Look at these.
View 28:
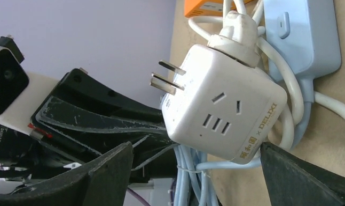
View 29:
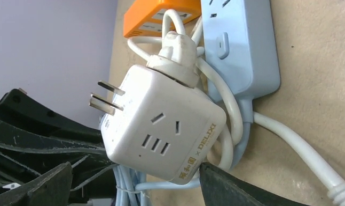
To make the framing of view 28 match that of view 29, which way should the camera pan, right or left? right
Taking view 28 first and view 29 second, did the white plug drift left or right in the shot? left
